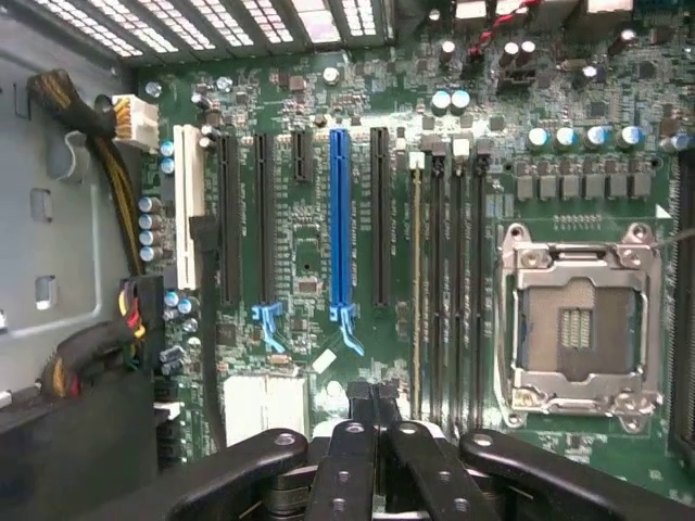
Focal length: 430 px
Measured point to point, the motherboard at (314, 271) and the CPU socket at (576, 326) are 13.5 centimetres apart.
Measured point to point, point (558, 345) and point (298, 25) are 19.9 centimetres apart.
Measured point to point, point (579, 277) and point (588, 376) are 4.9 centimetres apart.
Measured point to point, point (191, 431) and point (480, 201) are 20.7 centimetres apart.
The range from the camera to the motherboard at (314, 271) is 23.1 centimetres.
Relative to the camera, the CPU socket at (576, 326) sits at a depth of 21.0 centimetres.
